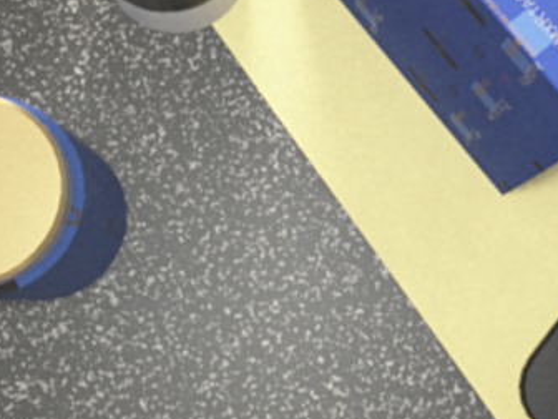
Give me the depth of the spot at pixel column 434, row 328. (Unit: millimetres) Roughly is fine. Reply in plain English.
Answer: Close to 570 millimetres.
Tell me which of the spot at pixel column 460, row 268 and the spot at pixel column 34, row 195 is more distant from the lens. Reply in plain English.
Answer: Looks like the spot at pixel column 460, row 268.
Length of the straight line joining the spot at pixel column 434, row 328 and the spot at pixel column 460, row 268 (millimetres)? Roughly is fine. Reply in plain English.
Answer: I get 34 millimetres.
